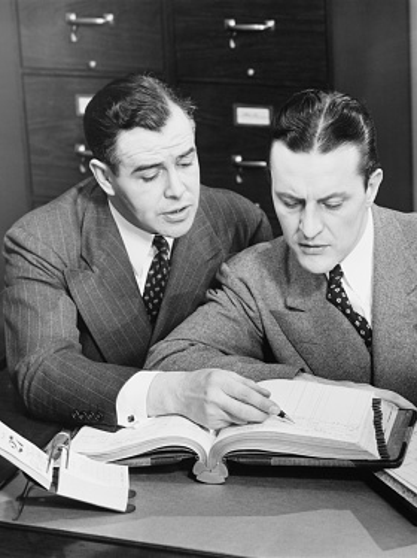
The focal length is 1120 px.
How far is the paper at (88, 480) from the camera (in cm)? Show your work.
Endpoints: (58, 471), (129, 491)
Real span ≈ 12.0 cm
Span in the image = √((129 − 58)² + (491 − 471)²) = 74 px
Depth = focal length × real span / span in the image = 1120 × 12.0 / 74 = 181.6 cm
